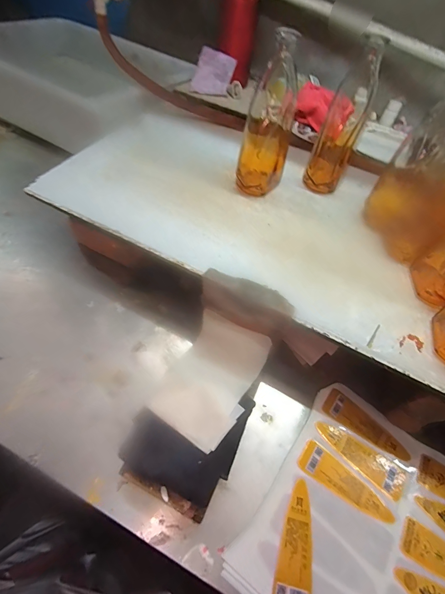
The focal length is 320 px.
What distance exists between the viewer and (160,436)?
378mm

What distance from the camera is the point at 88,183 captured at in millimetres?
542

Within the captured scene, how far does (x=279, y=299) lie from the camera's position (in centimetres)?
38.6

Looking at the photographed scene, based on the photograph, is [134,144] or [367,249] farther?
[134,144]

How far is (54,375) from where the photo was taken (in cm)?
47.3

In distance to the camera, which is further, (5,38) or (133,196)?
(5,38)

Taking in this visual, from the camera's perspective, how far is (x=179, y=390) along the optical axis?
39.7 cm

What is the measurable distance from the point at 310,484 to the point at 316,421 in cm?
8.2

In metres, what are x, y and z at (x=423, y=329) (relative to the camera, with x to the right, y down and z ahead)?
(0.266, 0.043, 0.416)

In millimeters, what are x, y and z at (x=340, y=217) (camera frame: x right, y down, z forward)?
(204, -137, 544)

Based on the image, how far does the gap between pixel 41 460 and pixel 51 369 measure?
125 millimetres

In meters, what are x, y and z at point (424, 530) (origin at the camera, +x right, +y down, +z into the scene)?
(0.259, 0.298, 0.403)

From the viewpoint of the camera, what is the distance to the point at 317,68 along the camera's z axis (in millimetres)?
821

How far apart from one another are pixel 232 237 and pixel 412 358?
29.4cm

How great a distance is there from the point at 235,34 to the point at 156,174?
44.5 cm

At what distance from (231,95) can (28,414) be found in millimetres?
770

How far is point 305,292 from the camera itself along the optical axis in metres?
0.438

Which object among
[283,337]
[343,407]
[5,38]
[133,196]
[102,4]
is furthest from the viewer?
[5,38]

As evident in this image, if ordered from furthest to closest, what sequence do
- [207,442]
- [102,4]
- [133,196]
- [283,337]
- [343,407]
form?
[102,4] → [133,196] → [343,407] → [283,337] → [207,442]

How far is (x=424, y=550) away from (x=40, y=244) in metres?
0.776

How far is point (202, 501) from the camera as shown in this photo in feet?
1.204

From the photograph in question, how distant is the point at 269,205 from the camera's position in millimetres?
545

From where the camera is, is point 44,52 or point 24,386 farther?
point 44,52
